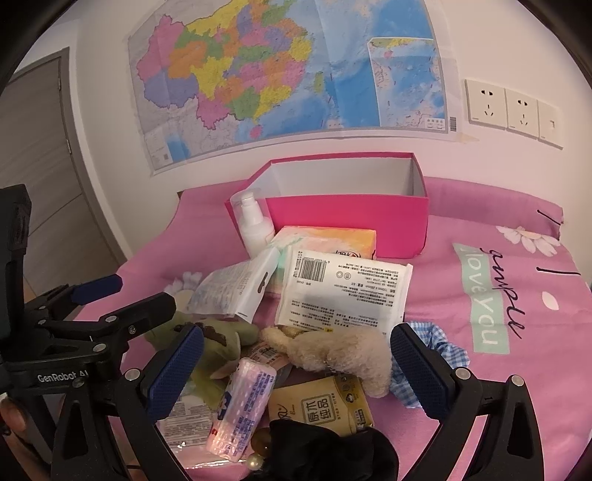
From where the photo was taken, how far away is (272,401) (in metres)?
0.151

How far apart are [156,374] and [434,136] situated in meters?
0.481

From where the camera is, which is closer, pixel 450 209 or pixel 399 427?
pixel 399 427

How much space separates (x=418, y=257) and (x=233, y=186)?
0.470 metres

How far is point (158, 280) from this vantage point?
0.358m

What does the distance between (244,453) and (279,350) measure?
3.97 inches

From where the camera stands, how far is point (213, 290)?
0.243 metres

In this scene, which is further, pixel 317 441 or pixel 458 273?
pixel 458 273

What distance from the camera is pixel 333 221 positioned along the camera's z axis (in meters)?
0.282

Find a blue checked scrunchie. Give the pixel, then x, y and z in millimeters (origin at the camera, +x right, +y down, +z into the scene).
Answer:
[455,357], at (120, 74, 133)

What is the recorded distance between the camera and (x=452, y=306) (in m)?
0.201

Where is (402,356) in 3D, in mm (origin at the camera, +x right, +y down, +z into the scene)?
(48, 44, 91)

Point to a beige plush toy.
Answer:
(340, 352)

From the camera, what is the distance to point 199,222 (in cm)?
53.1

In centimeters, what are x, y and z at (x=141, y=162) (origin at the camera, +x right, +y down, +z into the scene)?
(-61.5, -38.8, 67.8)

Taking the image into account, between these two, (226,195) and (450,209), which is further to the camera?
(226,195)

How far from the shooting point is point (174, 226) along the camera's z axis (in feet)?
1.812

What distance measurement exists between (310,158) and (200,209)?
1.152 feet

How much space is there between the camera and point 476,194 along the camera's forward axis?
0.322 m
